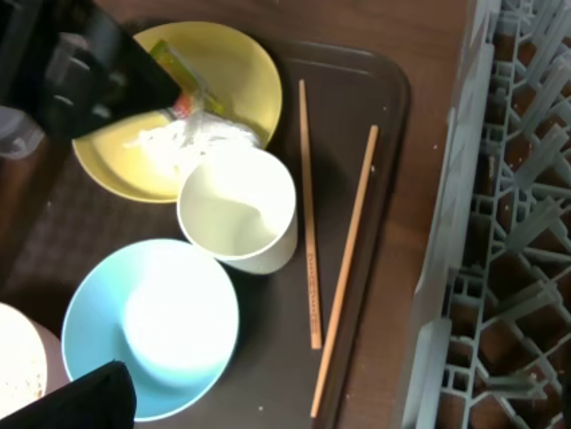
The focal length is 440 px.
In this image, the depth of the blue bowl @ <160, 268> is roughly 326 mm.
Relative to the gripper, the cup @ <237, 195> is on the left.
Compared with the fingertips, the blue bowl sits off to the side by 136 mm to the left.
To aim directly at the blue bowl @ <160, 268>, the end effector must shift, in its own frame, down.
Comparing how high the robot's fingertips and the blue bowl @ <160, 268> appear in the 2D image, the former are lower.
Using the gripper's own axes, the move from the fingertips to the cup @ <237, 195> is 78 mm to the left, 36 mm down and 243 mm forward.
